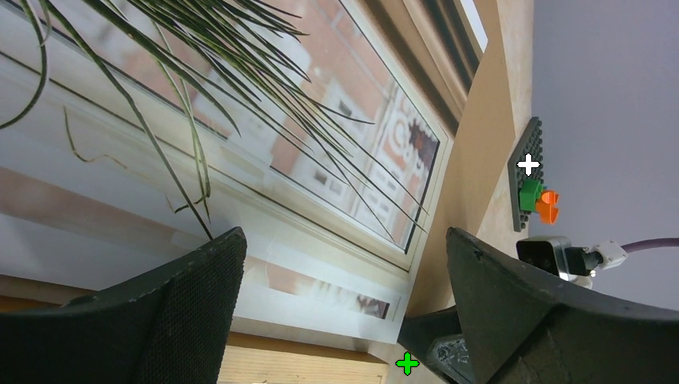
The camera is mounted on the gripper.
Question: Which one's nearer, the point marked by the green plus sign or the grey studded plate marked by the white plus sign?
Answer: The point marked by the green plus sign.

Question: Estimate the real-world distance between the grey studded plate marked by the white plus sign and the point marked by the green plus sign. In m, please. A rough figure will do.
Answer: 0.35m.

